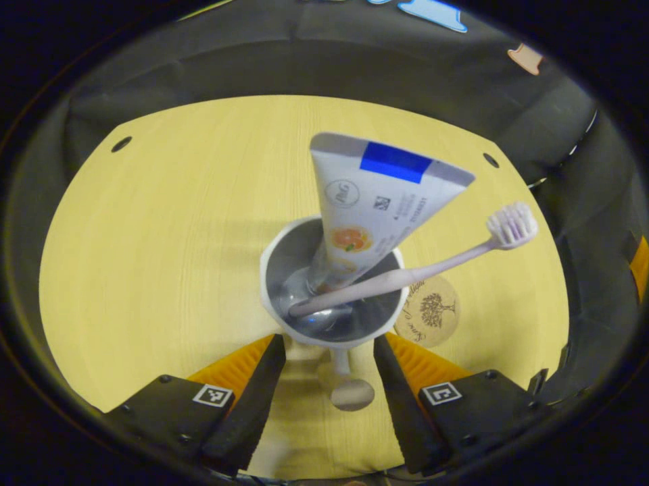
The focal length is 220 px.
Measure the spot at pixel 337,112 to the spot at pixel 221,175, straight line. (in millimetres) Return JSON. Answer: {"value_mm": 294}
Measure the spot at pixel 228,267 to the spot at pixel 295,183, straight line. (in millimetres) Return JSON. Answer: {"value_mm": 147}
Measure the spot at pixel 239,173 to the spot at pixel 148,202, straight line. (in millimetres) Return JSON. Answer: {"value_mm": 149}
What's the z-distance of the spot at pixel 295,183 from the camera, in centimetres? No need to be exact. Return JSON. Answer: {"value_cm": 27}
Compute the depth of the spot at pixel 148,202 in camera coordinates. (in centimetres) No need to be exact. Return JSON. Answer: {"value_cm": 23}
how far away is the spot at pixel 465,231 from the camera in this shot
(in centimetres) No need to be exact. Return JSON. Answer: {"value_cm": 29}
